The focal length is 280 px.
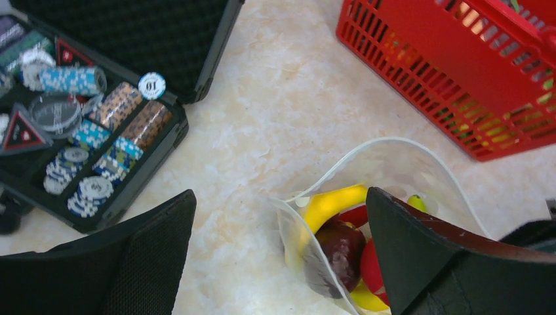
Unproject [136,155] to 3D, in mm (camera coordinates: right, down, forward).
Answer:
(-197, -3, 378)

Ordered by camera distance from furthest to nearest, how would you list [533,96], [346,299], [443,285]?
[533,96], [346,299], [443,285]

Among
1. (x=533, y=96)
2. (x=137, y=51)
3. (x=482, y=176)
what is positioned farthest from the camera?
(x=482, y=176)

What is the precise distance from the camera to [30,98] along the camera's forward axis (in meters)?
0.380

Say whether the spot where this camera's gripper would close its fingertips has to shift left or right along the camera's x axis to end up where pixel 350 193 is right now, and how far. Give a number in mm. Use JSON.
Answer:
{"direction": "right", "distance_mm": 77}

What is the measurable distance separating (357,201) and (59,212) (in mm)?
361

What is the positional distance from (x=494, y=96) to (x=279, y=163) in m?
0.336

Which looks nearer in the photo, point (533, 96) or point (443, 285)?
point (443, 285)

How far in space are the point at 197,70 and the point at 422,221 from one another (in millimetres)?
383

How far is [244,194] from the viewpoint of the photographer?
0.441 m

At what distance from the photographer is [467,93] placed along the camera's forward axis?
0.448 m

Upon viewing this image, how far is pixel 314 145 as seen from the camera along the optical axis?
49.0 cm

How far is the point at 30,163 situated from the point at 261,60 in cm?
38.7

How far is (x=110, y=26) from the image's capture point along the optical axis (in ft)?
1.412

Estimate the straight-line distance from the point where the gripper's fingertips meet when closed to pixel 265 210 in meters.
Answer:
0.296

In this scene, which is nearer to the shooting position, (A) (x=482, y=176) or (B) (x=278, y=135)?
(B) (x=278, y=135)

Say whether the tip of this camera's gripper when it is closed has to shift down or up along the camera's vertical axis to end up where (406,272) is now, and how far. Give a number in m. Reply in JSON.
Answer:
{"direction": "down", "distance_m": 0.021}

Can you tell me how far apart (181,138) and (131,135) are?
3.04 inches

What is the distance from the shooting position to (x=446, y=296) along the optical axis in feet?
0.247

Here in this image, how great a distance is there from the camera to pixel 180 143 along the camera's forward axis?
0.455 m

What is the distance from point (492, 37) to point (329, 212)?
0.303m

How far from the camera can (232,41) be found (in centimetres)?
54.5

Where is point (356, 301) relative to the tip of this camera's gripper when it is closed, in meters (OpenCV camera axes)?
(0.082, 0.140, 0.162)

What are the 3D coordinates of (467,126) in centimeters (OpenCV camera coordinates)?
(31.9, -5.3, 48.4)

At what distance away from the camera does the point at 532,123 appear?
394 mm

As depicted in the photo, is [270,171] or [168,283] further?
[270,171]

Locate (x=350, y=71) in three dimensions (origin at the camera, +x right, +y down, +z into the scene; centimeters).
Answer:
(13.4, -17.0, 56.0)
